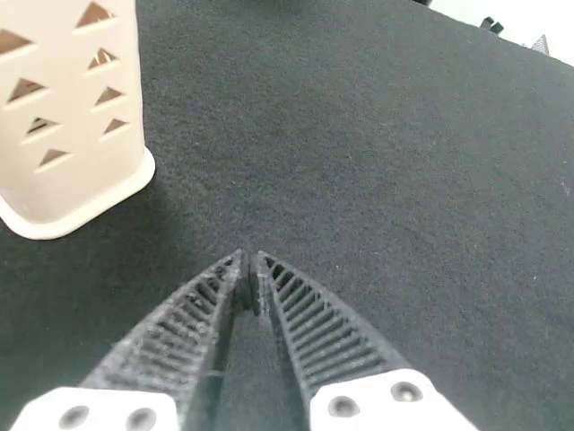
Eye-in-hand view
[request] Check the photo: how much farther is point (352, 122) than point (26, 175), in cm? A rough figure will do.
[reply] 12 centimetres
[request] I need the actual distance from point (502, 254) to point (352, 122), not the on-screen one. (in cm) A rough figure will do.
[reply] 12 centimetres
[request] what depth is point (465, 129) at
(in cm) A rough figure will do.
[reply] 29 centimetres
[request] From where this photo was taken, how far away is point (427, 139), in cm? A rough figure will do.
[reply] 28 centimetres
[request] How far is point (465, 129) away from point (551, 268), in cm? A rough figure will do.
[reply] 11 centimetres
